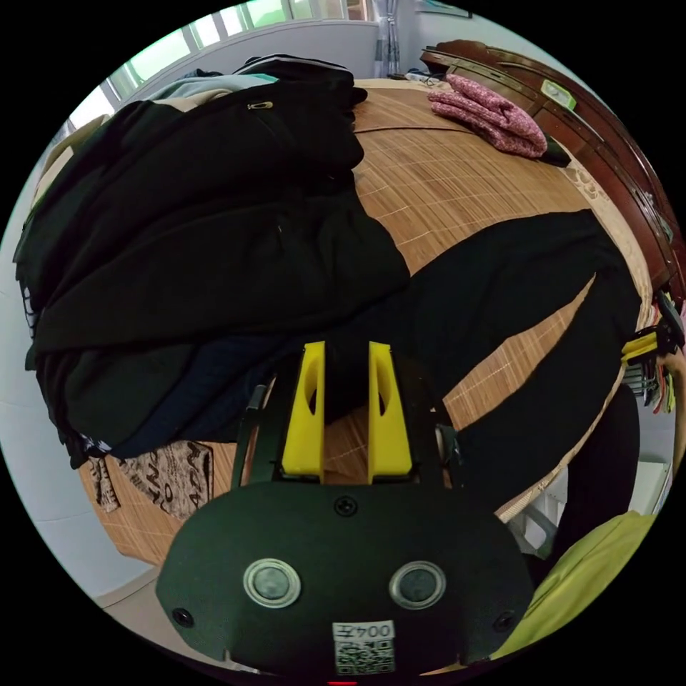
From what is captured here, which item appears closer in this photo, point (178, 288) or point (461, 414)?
point (178, 288)

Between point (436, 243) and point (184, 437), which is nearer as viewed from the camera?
point (184, 437)

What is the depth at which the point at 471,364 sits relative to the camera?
20.4 cm

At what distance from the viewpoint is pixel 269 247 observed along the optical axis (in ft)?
0.49

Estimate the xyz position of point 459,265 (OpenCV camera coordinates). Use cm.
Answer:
(14.4, -10.5, 21.7)

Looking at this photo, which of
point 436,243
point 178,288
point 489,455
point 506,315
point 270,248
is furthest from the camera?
point 436,243

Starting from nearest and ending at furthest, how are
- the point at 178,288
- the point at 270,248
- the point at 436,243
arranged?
the point at 178,288 → the point at 270,248 → the point at 436,243

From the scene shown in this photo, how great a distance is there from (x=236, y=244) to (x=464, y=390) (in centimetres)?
26.5

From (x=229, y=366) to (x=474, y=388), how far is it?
0.834 ft

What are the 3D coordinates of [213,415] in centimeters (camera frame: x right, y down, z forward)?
(-13.0, 6.5, 16.8)

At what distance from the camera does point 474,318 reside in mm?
202

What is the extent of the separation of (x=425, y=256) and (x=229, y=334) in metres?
0.24

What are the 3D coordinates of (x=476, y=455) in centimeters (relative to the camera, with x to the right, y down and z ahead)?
(14.9, 12.0, 18.0)

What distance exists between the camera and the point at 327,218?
7.97 inches

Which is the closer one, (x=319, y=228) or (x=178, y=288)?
(x=178, y=288)

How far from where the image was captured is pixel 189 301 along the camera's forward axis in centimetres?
12.0

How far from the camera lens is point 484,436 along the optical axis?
18.4cm

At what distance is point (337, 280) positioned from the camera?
17.8 cm

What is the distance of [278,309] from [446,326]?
0.567 feet

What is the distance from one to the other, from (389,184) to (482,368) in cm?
31.0

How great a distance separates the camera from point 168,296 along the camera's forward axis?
0.368 feet

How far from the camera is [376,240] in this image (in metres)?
0.20
